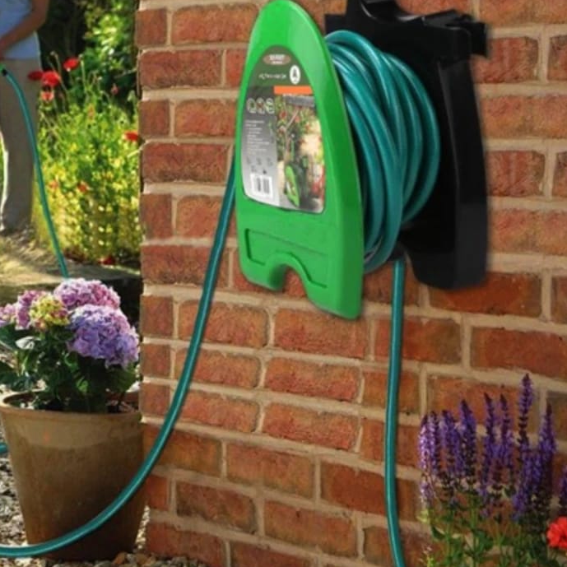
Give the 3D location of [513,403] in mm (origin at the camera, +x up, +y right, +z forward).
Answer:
(-212, 407, 2832)

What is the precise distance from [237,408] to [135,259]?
4470 millimetres

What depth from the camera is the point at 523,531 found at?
271 centimetres

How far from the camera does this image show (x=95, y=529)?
3.47 m

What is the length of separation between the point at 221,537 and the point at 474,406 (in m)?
0.75

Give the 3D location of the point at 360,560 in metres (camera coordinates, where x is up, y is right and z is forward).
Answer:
(-0.54, 0.15, 3.13)

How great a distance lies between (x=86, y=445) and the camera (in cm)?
349

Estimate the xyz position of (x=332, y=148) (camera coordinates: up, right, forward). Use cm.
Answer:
(21, 8, 253)

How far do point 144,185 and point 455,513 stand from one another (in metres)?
1.07

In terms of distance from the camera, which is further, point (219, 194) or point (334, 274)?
point (219, 194)

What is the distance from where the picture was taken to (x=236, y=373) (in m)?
3.28

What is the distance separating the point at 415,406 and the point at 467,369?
0.15 metres

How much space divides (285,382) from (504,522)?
1.85ft

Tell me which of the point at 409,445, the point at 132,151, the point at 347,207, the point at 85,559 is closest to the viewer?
the point at 347,207

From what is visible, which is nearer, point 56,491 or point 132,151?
point 56,491

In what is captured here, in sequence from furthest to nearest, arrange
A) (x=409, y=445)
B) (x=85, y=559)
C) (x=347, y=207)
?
1. (x=85, y=559)
2. (x=409, y=445)
3. (x=347, y=207)

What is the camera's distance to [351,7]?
112 inches

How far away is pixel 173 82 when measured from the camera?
3316 millimetres

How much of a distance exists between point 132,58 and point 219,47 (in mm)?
8379

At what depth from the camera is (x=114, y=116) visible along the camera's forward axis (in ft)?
28.7

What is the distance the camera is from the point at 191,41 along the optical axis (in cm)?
327

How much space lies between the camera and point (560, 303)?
2.75 meters

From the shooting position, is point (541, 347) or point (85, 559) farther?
point (85, 559)
